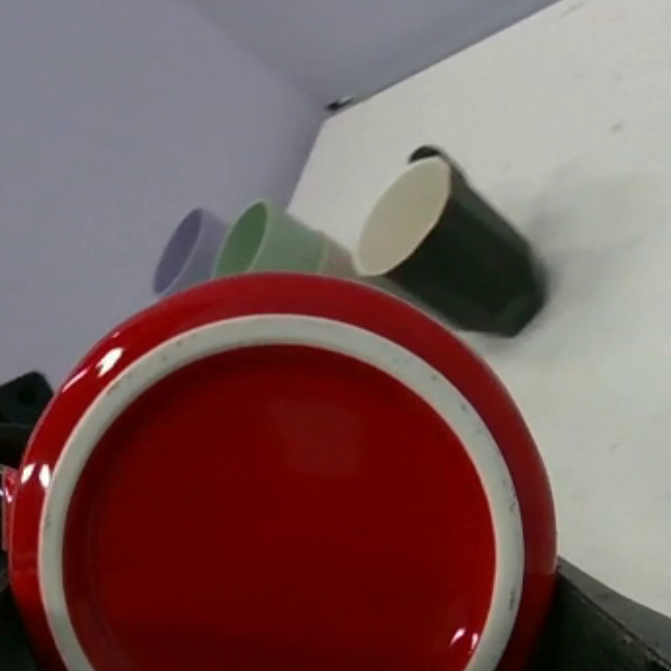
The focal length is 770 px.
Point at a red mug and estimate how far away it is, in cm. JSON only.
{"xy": [270, 519], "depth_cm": 10.8}
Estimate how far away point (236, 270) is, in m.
0.587
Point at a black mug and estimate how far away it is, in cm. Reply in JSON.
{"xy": [435, 240], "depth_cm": 44.5}
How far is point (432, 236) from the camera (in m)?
0.444
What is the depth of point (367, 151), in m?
0.808
